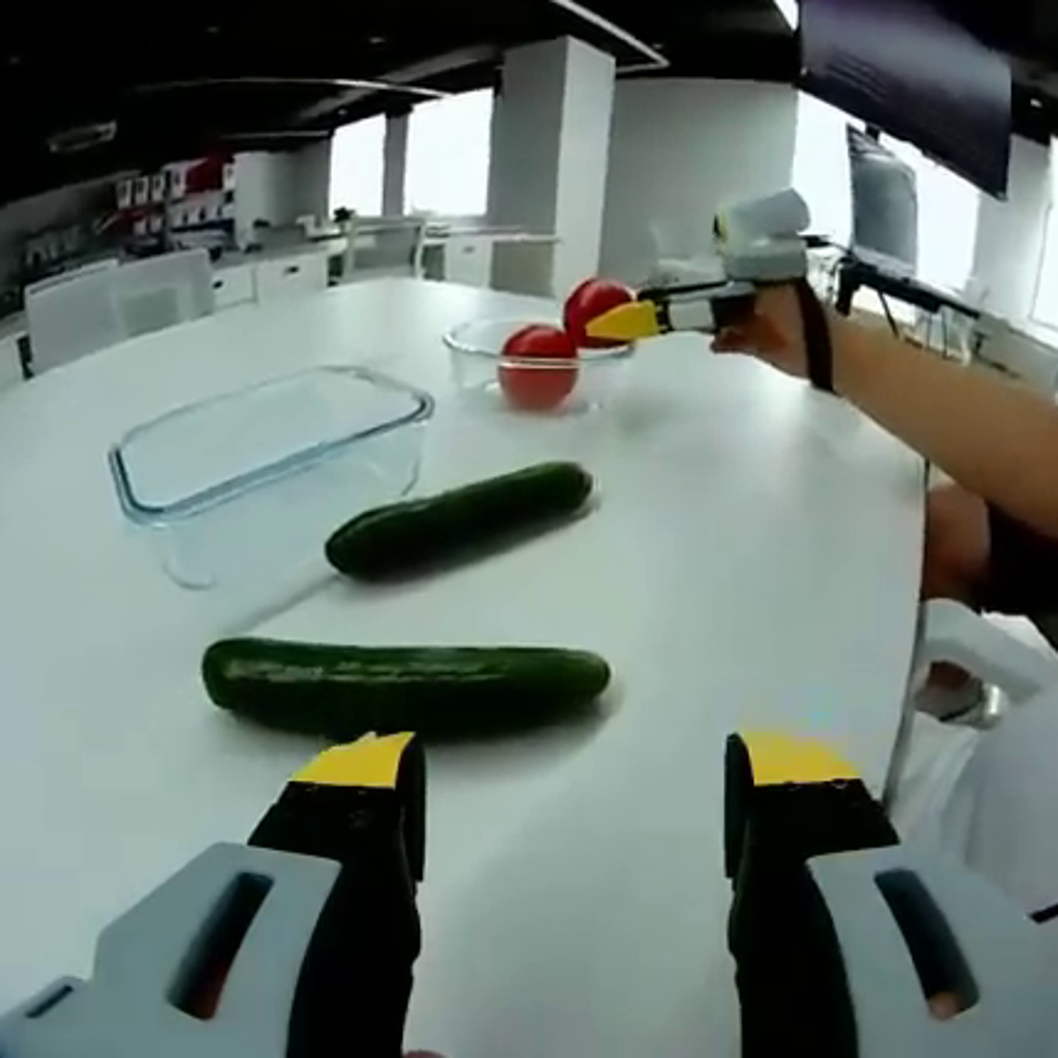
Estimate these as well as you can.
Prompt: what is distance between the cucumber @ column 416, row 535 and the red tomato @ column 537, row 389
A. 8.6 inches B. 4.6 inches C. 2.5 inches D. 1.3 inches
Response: A

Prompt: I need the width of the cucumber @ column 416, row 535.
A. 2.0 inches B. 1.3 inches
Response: B

